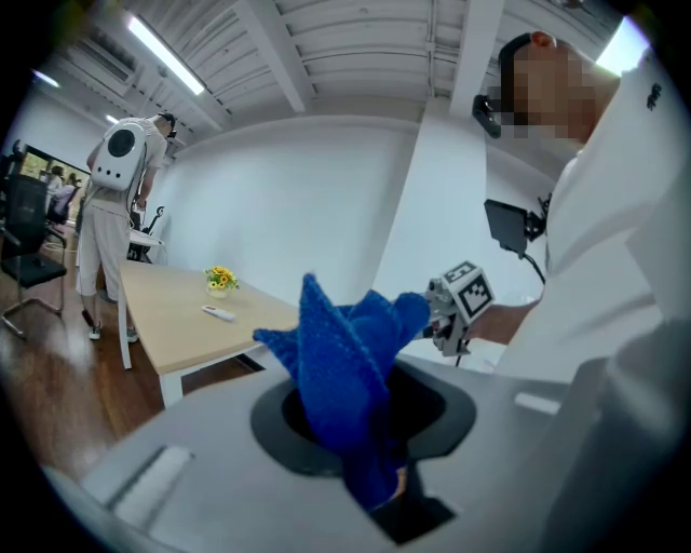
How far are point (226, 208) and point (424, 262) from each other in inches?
79.76

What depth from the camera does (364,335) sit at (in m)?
0.076

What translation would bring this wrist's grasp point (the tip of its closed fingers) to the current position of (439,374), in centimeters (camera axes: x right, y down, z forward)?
(3.9, -0.2, -4.0)

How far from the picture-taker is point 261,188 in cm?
139.9

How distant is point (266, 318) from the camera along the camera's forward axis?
772mm

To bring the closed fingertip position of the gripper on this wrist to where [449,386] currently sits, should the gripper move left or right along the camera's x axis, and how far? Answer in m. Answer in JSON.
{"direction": "right", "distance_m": 0.038}

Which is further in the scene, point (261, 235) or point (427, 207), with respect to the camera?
point (261, 235)

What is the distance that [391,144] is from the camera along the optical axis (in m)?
1.137

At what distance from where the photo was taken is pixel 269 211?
1.348 metres

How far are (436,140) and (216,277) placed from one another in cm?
161.1

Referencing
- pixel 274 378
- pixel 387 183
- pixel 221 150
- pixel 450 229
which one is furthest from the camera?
pixel 221 150

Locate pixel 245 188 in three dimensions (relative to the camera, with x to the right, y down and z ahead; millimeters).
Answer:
(-1110, -920, 1459)

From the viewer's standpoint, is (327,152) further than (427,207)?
Yes

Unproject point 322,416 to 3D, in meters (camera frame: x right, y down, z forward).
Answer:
(-0.012, 0.062, 0.057)

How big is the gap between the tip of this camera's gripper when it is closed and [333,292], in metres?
1.063

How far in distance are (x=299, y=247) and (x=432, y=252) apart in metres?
0.947

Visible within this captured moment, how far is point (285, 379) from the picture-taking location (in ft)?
0.227

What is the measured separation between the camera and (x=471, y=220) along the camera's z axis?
2.549ft

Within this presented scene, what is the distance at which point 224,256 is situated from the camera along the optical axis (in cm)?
145.2

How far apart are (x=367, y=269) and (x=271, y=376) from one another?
106.2cm

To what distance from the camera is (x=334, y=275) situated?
3.832ft

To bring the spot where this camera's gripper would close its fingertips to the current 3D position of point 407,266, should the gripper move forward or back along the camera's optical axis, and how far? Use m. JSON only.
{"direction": "forward", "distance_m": 0.716}

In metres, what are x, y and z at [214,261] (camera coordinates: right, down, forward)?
(-1.475, -0.133, 1.484)

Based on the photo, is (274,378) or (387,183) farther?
(387,183)

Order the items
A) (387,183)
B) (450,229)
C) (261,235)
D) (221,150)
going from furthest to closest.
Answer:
(221,150), (261,235), (387,183), (450,229)

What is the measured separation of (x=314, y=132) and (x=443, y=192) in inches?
55.40

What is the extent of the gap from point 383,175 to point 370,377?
1364 mm
